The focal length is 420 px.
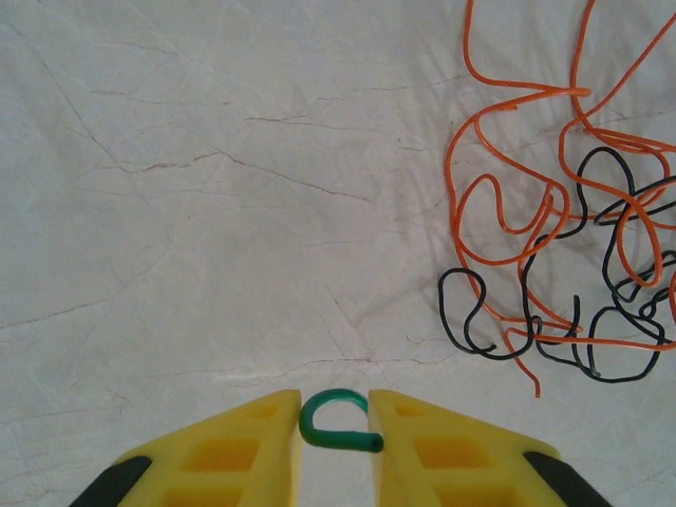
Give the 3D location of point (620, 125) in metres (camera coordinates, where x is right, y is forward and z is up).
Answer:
(0.121, 0.172, 0.055)

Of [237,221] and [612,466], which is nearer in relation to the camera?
[237,221]

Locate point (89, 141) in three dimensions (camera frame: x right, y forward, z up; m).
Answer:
(-0.086, 0.146, 0.040)

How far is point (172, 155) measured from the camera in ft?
0.494

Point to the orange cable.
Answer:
(549,92)

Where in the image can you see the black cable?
(444, 311)

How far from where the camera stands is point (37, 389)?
15.9 centimetres

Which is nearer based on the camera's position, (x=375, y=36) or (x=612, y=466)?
(x=375, y=36)

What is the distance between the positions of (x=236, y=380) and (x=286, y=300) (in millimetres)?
39

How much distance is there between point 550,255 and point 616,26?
0.094 metres

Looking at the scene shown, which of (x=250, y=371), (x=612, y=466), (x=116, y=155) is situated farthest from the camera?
(x=612, y=466)

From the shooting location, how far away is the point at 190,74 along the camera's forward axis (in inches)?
5.77

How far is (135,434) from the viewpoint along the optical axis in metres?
0.167

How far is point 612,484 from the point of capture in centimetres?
20.5

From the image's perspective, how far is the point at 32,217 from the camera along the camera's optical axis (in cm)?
14.8

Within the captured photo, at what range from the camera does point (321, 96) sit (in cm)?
15.4

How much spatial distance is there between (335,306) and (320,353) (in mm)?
21

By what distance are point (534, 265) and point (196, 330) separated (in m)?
0.144

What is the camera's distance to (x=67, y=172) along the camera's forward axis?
0.147 meters
